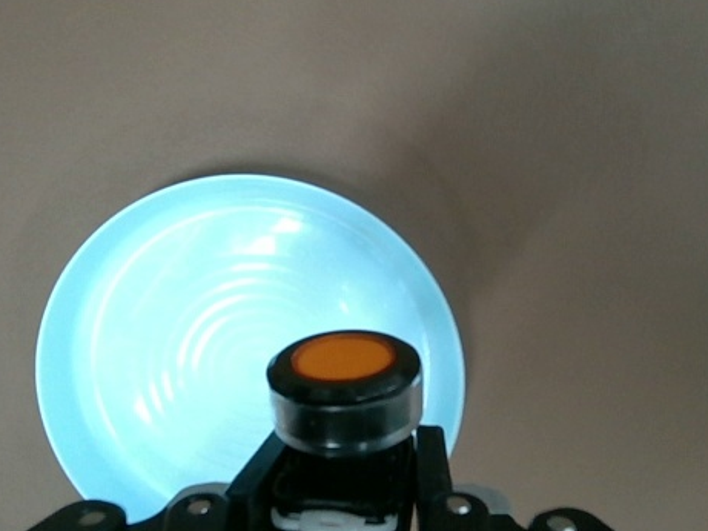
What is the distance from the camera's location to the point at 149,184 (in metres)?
0.267

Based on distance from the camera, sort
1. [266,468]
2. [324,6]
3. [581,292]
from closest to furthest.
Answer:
[266,468]
[324,6]
[581,292]

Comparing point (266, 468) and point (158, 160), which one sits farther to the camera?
point (158, 160)

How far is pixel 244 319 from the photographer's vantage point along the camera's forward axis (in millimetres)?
270

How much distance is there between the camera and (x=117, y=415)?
279 mm

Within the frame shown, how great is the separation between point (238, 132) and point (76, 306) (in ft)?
0.338

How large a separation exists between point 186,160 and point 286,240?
56 millimetres

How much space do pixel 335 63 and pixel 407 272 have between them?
0.311 feet

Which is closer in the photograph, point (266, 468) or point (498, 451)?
point (266, 468)

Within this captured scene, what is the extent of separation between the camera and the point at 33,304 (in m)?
0.279

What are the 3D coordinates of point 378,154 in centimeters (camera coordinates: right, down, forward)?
(1.1, -4.9, 26.1)

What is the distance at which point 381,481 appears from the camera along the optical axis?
123 millimetres

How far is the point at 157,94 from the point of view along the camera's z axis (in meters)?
0.259

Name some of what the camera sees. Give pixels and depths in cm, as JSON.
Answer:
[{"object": "blue plate", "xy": [155, 343], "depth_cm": 27.3}]

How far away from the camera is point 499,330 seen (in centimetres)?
27.5

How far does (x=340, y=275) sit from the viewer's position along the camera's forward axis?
0.862ft

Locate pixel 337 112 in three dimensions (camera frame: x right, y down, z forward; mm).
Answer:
(-7, -66, 258)

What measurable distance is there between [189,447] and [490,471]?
0.473ft
